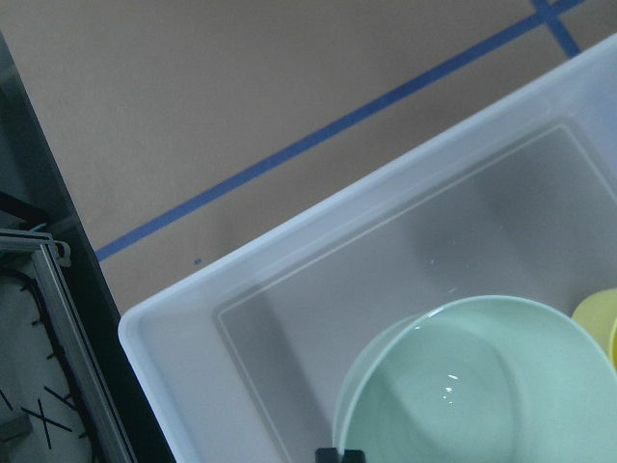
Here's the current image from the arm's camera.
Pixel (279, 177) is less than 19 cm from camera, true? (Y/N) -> N
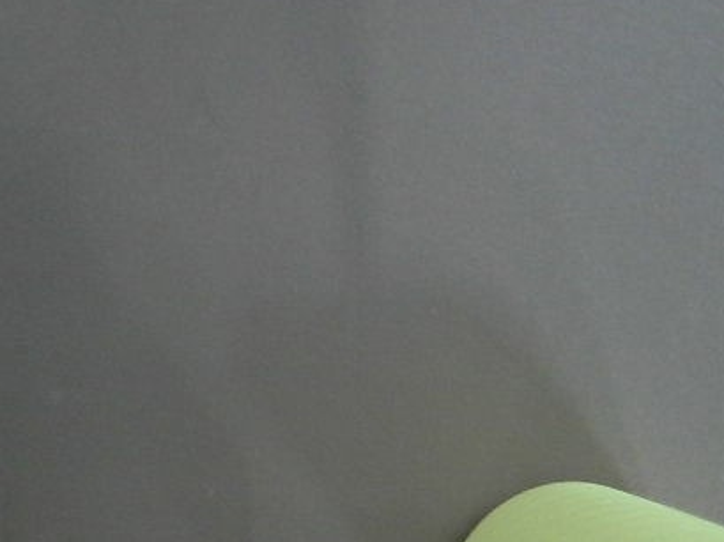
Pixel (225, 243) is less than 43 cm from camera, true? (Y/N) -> Y
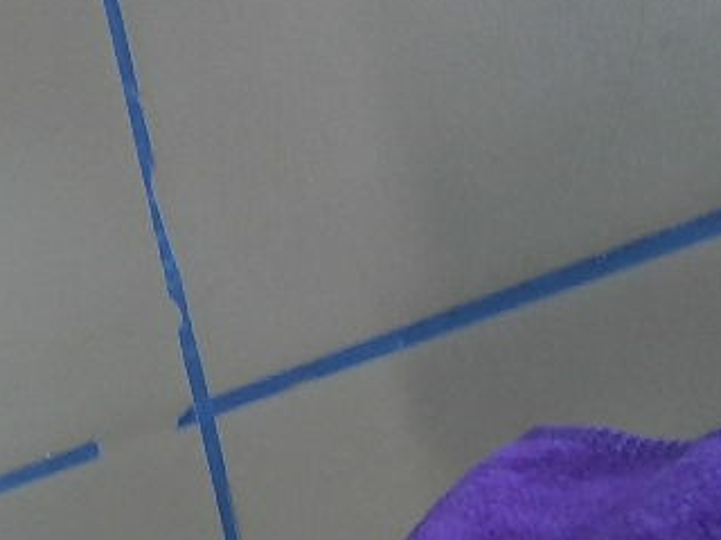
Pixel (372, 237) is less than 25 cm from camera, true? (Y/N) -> N
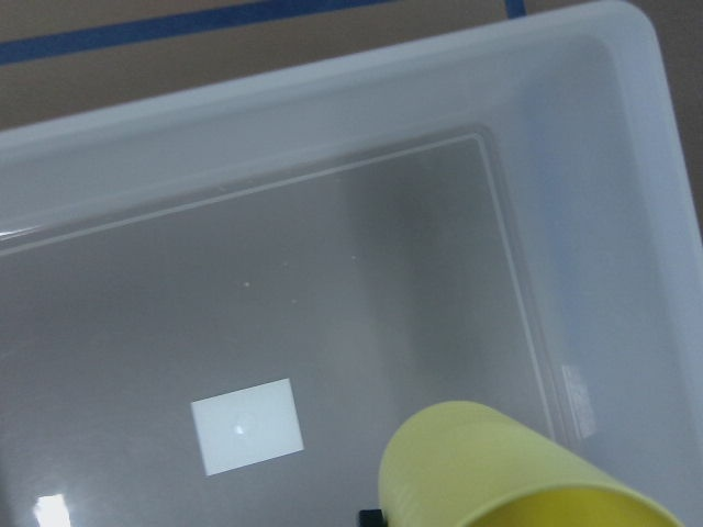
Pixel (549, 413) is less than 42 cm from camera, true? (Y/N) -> Y
